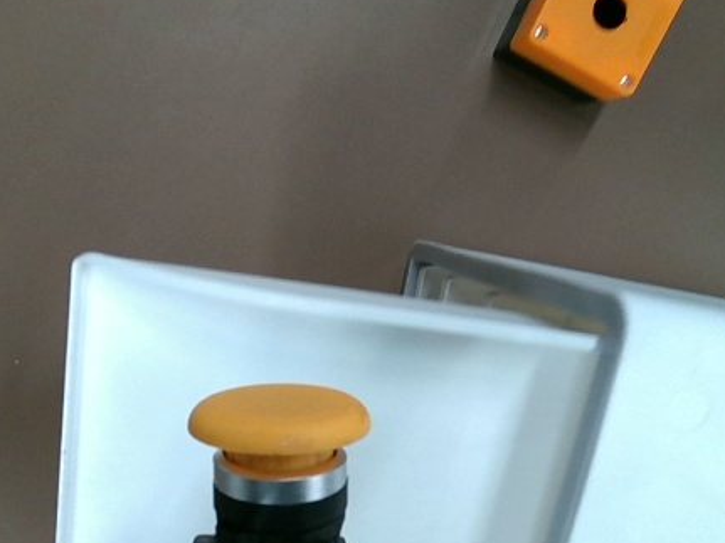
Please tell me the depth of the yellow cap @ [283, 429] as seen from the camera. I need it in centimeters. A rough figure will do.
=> 14 cm.
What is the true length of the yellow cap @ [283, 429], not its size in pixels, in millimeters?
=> 40 mm.
